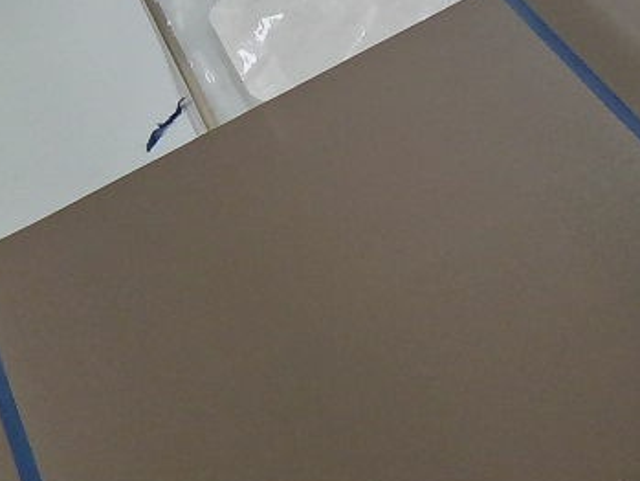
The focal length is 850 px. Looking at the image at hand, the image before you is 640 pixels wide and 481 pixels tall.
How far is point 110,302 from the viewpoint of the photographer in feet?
1.736

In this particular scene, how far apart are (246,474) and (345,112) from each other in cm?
23.6

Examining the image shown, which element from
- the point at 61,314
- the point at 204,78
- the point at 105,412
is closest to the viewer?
the point at 105,412

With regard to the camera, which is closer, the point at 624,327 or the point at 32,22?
the point at 624,327

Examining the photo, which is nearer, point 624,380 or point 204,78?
point 624,380

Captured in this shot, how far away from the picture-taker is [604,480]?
42.4 centimetres

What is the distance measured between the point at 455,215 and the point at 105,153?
0.334 meters

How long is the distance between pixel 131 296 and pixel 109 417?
2.87 inches

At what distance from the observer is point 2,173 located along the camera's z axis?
28.63 inches

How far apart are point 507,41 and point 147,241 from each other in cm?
27.0

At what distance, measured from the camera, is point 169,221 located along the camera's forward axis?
0.548 metres

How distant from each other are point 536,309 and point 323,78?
0.219 metres

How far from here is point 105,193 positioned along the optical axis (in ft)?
1.863

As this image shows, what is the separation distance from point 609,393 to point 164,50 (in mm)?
497

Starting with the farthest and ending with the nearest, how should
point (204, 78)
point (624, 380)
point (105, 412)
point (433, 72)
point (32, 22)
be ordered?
point (32, 22) > point (204, 78) > point (433, 72) > point (105, 412) > point (624, 380)

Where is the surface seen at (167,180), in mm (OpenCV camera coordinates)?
(-97, -39, 563)

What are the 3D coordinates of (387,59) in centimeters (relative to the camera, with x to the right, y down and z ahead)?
(4.6, -12.4, 57.7)

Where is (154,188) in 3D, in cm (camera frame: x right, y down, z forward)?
(-10.5, -3.4, 56.3)

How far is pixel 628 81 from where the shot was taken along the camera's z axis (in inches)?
20.91

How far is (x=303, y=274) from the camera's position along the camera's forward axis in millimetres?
512

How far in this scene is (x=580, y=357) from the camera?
455 millimetres

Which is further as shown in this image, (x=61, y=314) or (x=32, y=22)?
(x=32, y=22)

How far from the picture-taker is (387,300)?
1.618 ft
